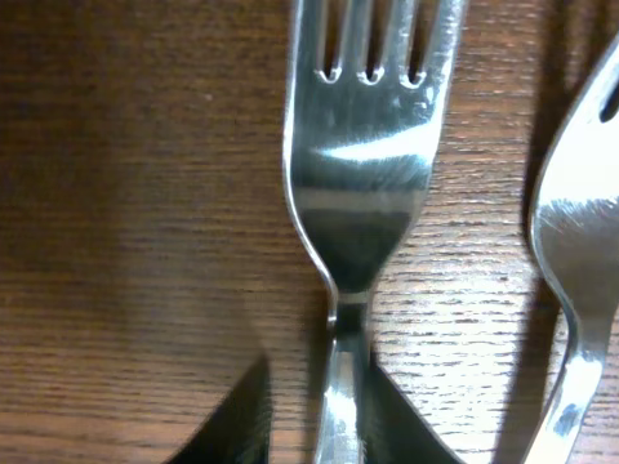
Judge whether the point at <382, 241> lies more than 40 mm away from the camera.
Yes

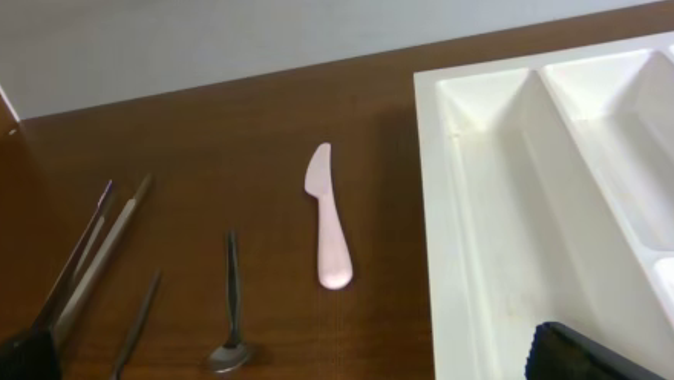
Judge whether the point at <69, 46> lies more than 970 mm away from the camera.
No

